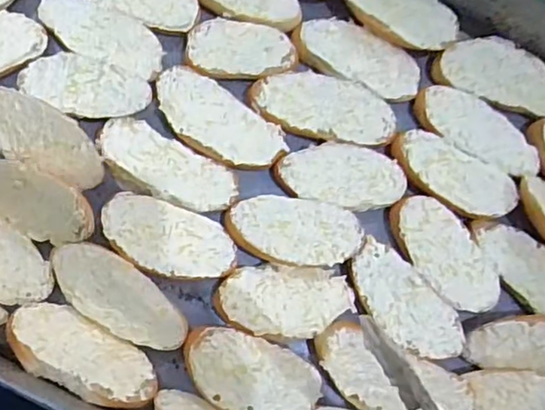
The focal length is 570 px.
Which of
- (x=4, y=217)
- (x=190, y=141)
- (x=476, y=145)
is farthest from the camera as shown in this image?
(x=476, y=145)

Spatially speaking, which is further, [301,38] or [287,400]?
[301,38]

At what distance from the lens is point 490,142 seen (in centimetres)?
42.8

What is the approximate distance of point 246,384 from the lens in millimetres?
358

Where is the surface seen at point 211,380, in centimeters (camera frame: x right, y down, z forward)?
(-3.9, 10.9, 35.3)

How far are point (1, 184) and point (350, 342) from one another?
24.0 centimetres

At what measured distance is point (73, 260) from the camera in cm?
34.4

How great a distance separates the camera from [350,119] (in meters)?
0.406

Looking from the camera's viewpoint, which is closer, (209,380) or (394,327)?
(209,380)

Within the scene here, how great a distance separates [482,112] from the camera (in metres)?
0.432

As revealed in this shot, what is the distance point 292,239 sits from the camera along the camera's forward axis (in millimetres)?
376

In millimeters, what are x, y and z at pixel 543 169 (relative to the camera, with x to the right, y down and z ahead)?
(188, -25, 432)

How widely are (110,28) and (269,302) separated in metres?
0.214

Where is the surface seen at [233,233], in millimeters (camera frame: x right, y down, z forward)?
(-26, 18, 373)

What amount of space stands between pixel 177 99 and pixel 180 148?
34 millimetres

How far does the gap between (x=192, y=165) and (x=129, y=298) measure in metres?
0.097

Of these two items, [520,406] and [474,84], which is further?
[474,84]

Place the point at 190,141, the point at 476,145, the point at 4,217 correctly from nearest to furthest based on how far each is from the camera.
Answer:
the point at 4,217 < the point at 190,141 < the point at 476,145

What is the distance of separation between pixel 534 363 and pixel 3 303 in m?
0.346

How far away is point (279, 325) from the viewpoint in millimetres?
370

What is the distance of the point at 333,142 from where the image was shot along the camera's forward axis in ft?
1.319

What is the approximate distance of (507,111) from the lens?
441 millimetres

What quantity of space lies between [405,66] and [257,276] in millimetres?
188
